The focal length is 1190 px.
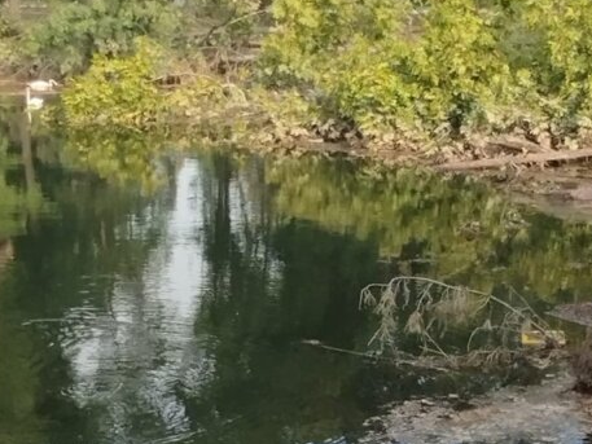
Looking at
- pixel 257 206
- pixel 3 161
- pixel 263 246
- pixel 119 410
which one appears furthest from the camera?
pixel 3 161

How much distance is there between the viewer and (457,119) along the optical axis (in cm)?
2157

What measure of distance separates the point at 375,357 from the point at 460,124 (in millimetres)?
11702

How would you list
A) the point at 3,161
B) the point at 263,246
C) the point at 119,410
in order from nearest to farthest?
the point at 119,410 → the point at 263,246 → the point at 3,161

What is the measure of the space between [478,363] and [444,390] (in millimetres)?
664

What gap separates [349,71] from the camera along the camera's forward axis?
22.1 m

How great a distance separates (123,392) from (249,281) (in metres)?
3.84

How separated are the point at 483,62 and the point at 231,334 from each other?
10.8m

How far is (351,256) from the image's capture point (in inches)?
571

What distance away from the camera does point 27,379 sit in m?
9.95

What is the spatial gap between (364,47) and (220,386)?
1337 centimetres

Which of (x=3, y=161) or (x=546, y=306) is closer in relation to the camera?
(x=546, y=306)

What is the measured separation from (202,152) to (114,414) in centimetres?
1499

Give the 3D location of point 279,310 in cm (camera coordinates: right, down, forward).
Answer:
(-17, 90, 1210)

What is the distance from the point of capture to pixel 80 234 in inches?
625

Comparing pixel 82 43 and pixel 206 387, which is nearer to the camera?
pixel 206 387

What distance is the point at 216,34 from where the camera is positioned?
3022cm

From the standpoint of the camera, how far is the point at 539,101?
795 inches

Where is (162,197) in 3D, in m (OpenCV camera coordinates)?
(-2.07, -0.38, 18.76)

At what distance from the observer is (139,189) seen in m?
19.5

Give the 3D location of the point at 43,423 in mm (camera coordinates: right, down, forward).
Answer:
(-1891, 1519, 9015)

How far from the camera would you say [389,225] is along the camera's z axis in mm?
16372

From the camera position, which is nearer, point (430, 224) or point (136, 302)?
point (136, 302)
